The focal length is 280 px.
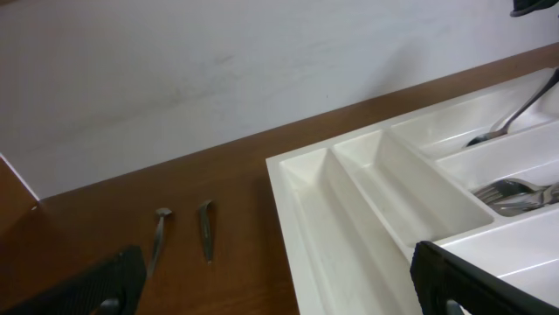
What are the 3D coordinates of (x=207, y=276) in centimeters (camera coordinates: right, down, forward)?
(-8.3, 13.4, 32.0)

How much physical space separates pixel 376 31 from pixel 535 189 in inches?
15.61

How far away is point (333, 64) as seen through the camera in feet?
1.90

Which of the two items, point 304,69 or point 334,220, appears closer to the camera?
point 334,220

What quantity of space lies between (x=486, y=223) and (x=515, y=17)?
56.7 cm

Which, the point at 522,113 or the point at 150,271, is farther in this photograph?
the point at 522,113

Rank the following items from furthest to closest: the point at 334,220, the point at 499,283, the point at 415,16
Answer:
the point at 415,16
the point at 334,220
the point at 499,283

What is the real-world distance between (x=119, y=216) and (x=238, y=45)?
0.38 m

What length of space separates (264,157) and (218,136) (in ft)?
0.50

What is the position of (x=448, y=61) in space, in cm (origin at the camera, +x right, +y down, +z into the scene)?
(35.8, -20.6, 60.0)

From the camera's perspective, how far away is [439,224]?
29.4cm

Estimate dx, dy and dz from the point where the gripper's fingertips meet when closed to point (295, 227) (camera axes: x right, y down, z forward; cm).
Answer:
(1.6, 3.3, 18.2)

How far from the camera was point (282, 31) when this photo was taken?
53.9 cm

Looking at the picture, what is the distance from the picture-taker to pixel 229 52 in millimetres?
546

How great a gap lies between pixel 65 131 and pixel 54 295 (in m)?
0.66

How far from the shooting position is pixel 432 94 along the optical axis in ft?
1.82

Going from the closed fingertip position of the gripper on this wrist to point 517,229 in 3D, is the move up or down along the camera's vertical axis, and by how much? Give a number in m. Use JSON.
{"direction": "down", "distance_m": 0.022}

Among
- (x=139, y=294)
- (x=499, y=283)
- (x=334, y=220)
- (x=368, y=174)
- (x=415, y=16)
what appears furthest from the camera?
(x=415, y=16)

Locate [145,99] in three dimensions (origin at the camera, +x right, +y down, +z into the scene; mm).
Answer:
(-273, -119, 569)

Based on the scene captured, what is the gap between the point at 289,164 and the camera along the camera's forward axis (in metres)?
0.40

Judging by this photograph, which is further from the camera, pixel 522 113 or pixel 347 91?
pixel 347 91

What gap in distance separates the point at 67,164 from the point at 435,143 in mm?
725

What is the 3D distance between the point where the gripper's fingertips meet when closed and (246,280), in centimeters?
23.0

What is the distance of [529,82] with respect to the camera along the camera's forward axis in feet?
1.29

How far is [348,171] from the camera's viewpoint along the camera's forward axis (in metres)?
0.34

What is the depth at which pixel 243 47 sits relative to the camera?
0.55 m

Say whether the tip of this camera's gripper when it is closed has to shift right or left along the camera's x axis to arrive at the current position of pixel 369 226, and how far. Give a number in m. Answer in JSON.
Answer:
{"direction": "right", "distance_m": 0.095}
